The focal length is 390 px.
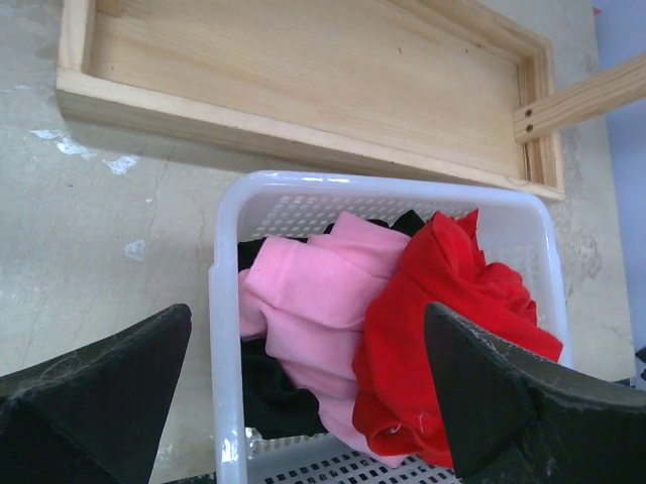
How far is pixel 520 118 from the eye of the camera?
21.90 inches

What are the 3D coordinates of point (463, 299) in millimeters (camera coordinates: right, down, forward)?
(78, 31, 225)

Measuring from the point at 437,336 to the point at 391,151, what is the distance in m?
0.28

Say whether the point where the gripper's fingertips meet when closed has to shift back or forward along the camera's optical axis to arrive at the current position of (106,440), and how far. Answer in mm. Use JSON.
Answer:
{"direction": "back", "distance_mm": 57}

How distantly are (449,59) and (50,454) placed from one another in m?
0.56

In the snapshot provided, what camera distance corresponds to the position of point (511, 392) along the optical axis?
80mm

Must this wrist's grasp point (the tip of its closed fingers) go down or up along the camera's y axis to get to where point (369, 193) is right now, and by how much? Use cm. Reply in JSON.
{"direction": "up", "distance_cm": 6.5}

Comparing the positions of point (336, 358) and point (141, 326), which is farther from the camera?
point (336, 358)

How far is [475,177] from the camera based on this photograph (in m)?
0.44

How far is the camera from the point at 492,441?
0.09 m

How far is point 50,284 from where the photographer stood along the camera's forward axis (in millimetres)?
279

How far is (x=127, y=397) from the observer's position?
0.10m

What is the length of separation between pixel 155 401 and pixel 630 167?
0.88m

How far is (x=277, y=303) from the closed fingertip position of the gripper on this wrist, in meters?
0.12

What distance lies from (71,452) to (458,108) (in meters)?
0.53

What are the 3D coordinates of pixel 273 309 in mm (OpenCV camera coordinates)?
(-37, 43, 264)

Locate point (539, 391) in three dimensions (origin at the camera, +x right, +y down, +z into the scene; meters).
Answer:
(0.038, 0.026, 0.070)

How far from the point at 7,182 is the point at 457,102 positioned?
0.48m

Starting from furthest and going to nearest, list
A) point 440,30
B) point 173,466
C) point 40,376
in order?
point 440,30
point 173,466
point 40,376

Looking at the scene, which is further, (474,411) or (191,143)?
(191,143)

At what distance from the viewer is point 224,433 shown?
0.741 feet

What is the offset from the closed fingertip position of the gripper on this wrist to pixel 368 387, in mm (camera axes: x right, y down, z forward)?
(33, 62, 92)

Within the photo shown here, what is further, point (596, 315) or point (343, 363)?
point (596, 315)

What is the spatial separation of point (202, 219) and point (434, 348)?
0.26 meters

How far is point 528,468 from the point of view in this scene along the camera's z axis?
0.07 m

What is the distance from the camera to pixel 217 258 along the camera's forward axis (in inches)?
9.34

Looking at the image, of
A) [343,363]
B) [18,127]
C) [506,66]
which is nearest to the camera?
[343,363]
